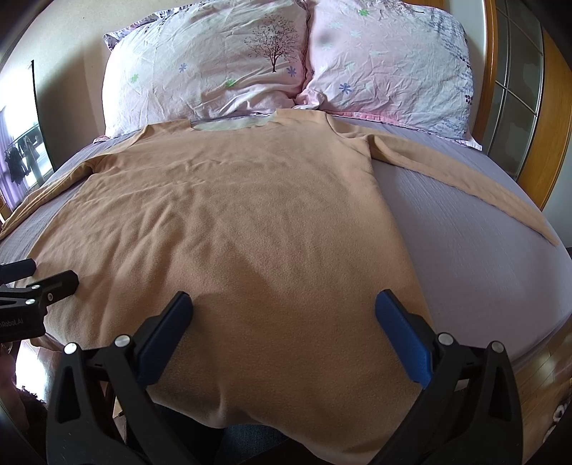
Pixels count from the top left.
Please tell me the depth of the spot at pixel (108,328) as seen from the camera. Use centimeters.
Around 9.0 cm

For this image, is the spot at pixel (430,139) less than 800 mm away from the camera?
Yes

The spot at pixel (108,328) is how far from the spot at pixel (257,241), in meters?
Around 0.114 m

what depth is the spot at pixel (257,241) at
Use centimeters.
Around 14.3 cm

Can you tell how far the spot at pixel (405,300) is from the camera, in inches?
Around 4.5 in

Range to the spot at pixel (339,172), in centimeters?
Around 20.9 cm

